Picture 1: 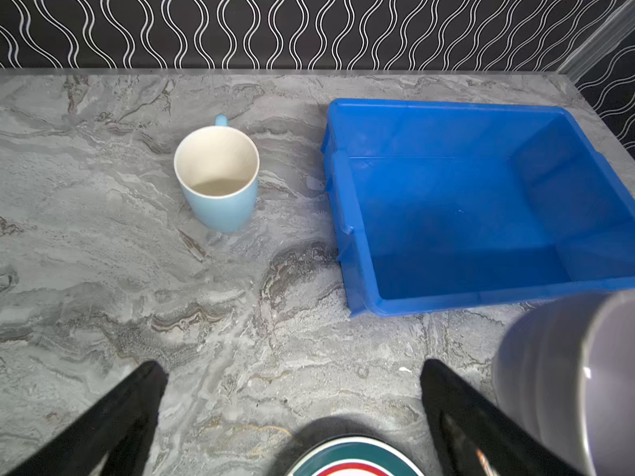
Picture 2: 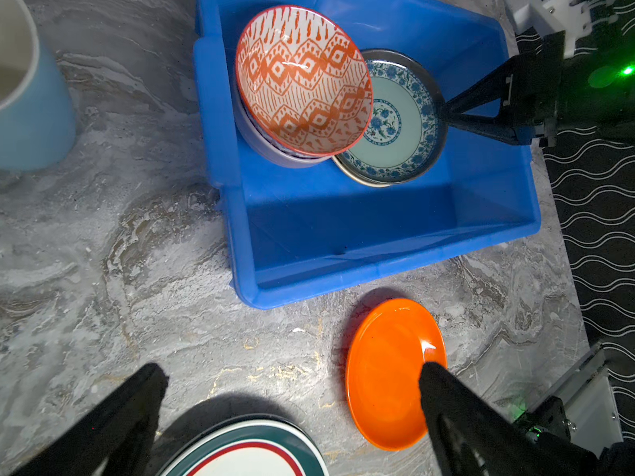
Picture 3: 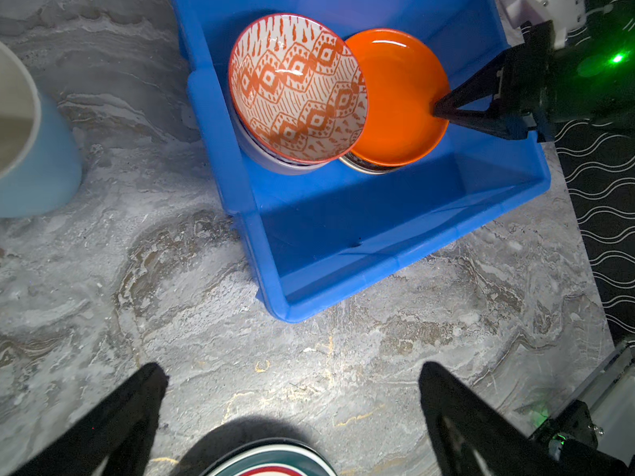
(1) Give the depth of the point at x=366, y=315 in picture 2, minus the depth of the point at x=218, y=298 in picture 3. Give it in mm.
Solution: 65mm
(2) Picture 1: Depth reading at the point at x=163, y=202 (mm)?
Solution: 335mm
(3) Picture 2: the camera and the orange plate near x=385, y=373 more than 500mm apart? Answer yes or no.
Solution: No
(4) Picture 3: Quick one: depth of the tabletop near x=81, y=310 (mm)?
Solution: 201mm
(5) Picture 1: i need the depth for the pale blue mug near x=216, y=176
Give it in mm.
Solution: 321mm
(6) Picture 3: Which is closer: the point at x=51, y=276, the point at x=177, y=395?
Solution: The point at x=51, y=276
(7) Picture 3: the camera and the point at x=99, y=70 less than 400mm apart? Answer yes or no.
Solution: Yes
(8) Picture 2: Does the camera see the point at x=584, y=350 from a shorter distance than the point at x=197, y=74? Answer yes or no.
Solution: No
